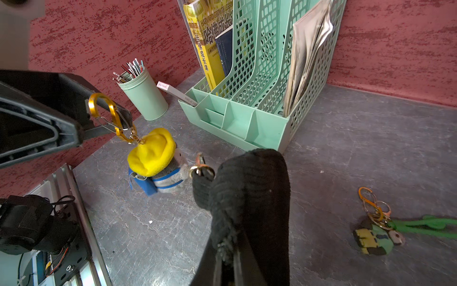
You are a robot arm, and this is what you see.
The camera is 14 inches above the table.
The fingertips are 10 inches off the table.
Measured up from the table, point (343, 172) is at 0 inches.
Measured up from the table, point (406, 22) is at 6 inches.
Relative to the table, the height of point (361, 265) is 0 inches.
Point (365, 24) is 6 inches above the table.
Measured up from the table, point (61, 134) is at 12 inches.
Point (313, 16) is 9 inches above the table.
